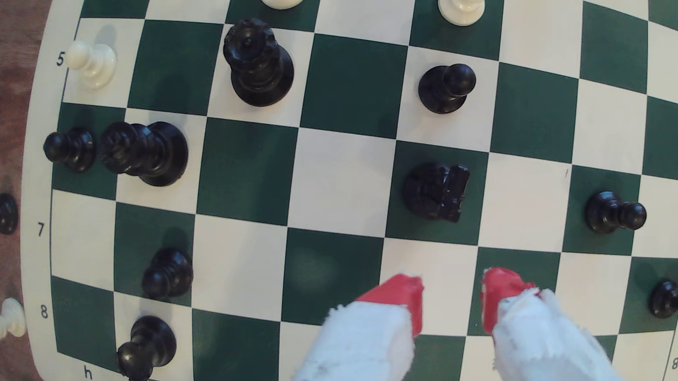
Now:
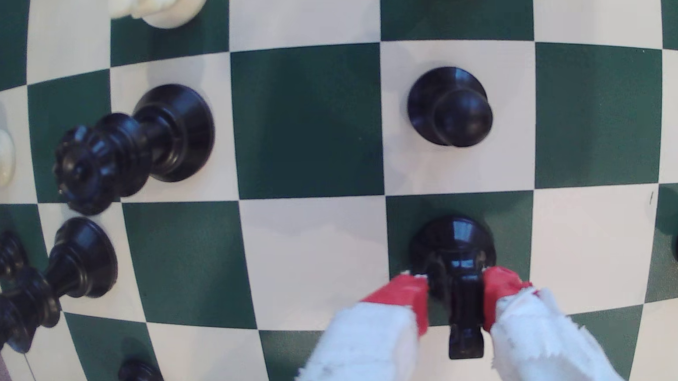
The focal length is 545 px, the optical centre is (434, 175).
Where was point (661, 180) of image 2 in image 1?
[574, 162]
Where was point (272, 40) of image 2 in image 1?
[343, 31]
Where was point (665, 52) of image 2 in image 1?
[581, 80]
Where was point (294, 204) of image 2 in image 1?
[336, 136]
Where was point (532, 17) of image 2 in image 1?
[499, 46]
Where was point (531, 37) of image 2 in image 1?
[497, 59]
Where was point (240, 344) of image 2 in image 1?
[270, 238]
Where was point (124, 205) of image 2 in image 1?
[209, 119]
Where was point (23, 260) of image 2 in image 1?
[93, 152]
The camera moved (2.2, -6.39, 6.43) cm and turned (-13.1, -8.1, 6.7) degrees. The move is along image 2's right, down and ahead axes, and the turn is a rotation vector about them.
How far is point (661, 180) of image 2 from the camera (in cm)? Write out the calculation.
In image 1: (574, 162)
Lens distortion: too large to triangulate
Estimated depth ≈ 13.9 cm
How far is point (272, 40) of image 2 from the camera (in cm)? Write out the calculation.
In image 1: (343, 31)
Lens distortion: too large to triangulate
Estimated depth ≈ 12.0 cm
